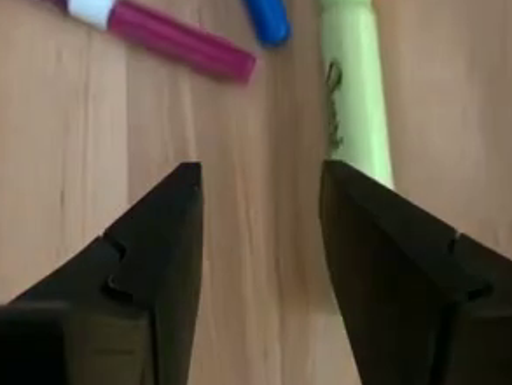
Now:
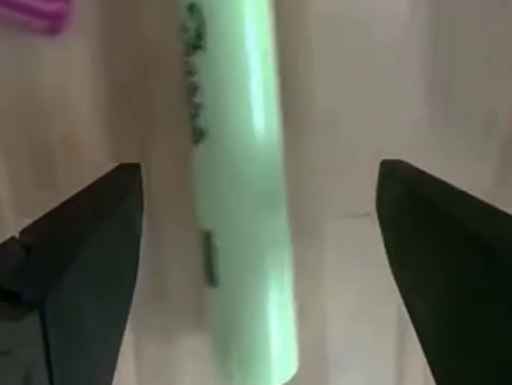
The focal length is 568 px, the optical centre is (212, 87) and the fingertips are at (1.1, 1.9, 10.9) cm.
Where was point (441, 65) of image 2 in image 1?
[492, 120]
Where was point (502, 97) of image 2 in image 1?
out of view
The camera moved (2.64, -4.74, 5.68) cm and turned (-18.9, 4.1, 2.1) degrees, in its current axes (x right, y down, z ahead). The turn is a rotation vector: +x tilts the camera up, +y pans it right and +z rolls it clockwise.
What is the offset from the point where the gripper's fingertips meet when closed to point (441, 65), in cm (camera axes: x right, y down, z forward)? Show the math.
In image 1: (492, 120)
Lens distortion: small
Without the rotation = (492, 120) rotated by (18.9, -4.1, -2.1) degrees = (450, -79)
Parallax in y = -79 - 65 = -144 px
Pixels from centre = -79 - 87 = -166 px
Depth = (focal length * move down - pixels from centre * move ahead) / parallax = (568 * (-4.74) - (-166) * 5.68) / (-144) = (-2692.32 - (-942.88)) / (-144) = -1749.44 / (-144) = 12.1 cm
Right of the camera = (x - centre x) * depth / focal length = (441 - 212) * 12.1 / 568 = 4.9 cm
Down from the camera = (y - centre y) * depth / focal length = (65 - 87) * 12.1 / 568 = -0.5 cm
From the fingertips = (right, down, depth) - fingertips = (4.9, -0.5, 12.1) - (1.1, 1.9, 10.9) = (3.8, -2.4, 1.2) cm
Is that point where the fingertips would close? no
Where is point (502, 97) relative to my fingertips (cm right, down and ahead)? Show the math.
In image 1: out of view, so can't triangulate
Estimated depth ~ 12.4 cm
Right of the camera = (x - centre x) * depth / focal length = (502 - 212) * 12.4 / 568 = 6.3 cm
Down from the camera = (y - centre y) * depth / focal length = (97 - 87) * 12.4 / 568 = 0.2 cm
From the fingertips = (right, down, depth) - fingertips = (6.3, 0.2, 12.4) - (1.1, 1.9, 10.9) = (5.2, -1.7, 1.5) cm
Is that point where the fingertips would close? no
